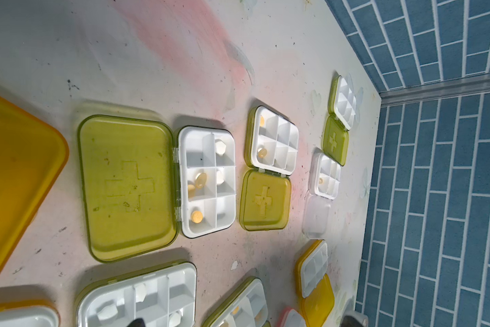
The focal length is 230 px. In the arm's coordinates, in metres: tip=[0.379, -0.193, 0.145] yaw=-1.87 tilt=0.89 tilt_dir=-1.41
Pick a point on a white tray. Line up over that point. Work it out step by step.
White tray: pixel (169, 284)
Going straight down, the gripper lands at: (122, 246)
Offset right in the image ≈ 0.033 m
Offset up in the image ≈ -0.038 m
Image right, in the arm's axes = (cos(yaw), sin(yaw)) = (cos(-1.87), sin(-1.87)) = (-0.295, -0.956)
Image up, in the arm's axes = (-sin(yaw), cos(yaw)) = (0.956, -0.295)
Move = offset right × image right + offset up × image up = 0.033 × (-0.295, -0.956) + (-0.038) × (0.956, -0.295) = (-0.046, -0.020) m
Goal = tip + move = (0.379, -0.193) + (-0.046, -0.020) = (0.333, -0.213) m
Distance to move = √((-0.046)² + (-0.020)²) = 0.050 m
Lined up to begin with (within 0.02 m)? 0.050 ≥ 0.02, so no
